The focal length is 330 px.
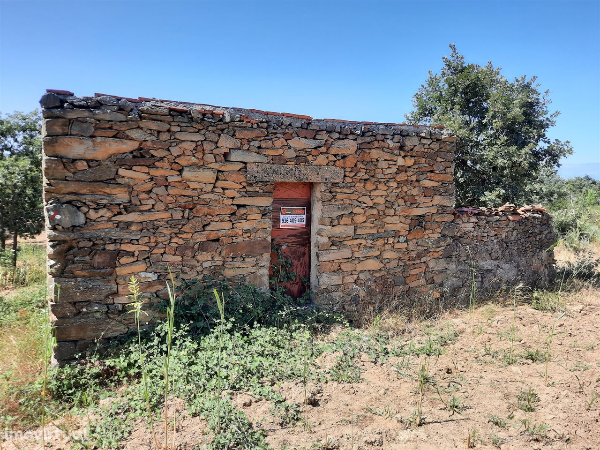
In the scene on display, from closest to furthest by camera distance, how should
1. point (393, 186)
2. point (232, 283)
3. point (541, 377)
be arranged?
point (541, 377), point (232, 283), point (393, 186)

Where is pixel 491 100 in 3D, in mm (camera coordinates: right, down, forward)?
(5279, -3453, 9164)

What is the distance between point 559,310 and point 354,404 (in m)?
4.24

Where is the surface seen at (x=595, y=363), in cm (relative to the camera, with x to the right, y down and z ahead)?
(332, 156, 373)

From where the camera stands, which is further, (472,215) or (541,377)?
(472,215)

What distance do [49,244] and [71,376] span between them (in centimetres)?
145

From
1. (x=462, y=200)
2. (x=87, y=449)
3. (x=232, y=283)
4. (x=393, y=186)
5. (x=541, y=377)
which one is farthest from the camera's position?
(x=462, y=200)

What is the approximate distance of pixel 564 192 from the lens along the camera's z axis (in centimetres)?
1552

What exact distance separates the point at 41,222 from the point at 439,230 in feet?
29.5

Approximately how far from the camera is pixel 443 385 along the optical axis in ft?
11.1

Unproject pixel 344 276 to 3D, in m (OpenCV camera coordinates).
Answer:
(0.72, 0.83, 5.31)

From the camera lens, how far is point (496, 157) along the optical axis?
29.1 ft

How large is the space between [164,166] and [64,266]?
63.1 inches

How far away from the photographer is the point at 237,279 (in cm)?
467

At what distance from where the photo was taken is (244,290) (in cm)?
457

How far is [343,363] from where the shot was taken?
3727 mm

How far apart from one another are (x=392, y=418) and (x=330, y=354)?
118 cm

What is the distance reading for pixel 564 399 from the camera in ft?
10.1

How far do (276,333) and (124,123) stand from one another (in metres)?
3.12

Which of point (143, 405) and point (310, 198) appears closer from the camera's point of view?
point (143, 405)

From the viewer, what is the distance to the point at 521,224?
6398 mm

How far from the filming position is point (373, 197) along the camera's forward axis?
5.36 metres

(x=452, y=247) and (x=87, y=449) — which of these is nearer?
(x=87, y=449)
